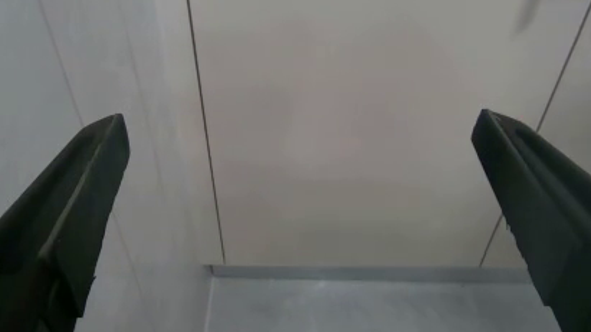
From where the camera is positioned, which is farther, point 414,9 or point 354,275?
point 354,275

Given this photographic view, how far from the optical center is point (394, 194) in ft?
2.405

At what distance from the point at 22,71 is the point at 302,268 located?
2.132 feet

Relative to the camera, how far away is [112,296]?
37.3cm

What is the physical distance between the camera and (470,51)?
0.579m

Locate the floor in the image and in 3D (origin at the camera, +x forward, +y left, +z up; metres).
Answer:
[357,331], at (0.777, -0.099, -0.266)

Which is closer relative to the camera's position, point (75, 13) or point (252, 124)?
point (75, 13)

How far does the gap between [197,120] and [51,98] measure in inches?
13.91

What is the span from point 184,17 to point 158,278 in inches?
11.59

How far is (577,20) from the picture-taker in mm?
562

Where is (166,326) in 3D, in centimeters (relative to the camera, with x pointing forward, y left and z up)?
(52.9, 14.6, -18.1)

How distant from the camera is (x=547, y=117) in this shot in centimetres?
65.3

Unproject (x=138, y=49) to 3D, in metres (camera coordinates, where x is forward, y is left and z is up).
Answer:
(0.454, 0.155, 0.116)

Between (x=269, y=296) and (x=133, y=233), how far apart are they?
431 millimetres

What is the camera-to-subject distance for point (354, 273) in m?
0.840

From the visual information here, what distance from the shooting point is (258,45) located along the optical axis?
0.560 m

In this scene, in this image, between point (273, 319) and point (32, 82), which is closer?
point (32, 82)

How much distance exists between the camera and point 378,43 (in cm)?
56.7
